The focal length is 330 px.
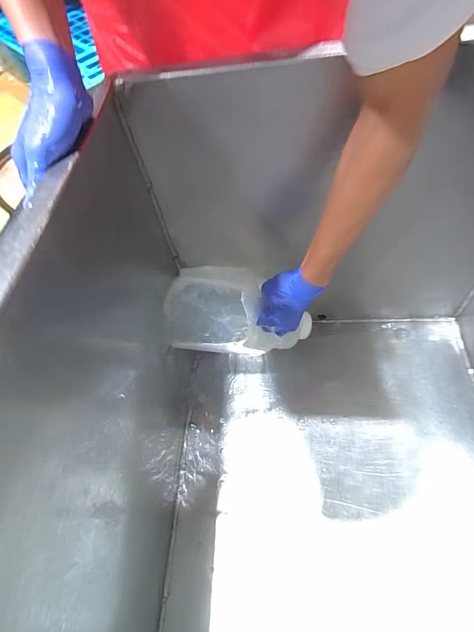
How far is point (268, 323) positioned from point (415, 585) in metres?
0.476

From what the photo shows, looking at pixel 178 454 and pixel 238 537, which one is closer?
pixel 238 537

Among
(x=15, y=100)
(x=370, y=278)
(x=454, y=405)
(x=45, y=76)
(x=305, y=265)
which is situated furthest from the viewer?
(x=15, y=100)

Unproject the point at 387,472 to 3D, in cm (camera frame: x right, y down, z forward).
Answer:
(27.8, 28.8, 61.7)

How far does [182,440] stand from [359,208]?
1.783ft

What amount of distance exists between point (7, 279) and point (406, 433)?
68.2 centimetres

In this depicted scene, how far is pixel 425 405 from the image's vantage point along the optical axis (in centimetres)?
66.4

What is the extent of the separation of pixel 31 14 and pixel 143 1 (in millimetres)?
166

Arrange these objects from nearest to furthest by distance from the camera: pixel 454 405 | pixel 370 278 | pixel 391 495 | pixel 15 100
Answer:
1. pixel 391 495
2. pixel 454 405
3. pixel 370 278
4. pixel 15 100

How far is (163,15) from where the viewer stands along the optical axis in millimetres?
400

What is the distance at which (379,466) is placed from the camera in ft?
2.047

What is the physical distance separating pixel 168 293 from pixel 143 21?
14.86 inches

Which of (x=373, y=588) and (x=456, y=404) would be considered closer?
(x=373, y=588)

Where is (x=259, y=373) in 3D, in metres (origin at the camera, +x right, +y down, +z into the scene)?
(0.051, 0.129, 0.746)

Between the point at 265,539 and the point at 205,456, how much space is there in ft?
0.586

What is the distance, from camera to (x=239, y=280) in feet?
2.129

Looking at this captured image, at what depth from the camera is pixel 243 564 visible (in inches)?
22.86

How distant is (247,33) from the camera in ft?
1.290

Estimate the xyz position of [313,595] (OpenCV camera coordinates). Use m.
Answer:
(0.126, 0.462, 0.553)

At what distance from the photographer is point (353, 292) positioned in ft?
2.543

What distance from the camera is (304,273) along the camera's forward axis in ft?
1.633

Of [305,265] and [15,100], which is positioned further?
[15,100]

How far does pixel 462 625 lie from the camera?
494mm
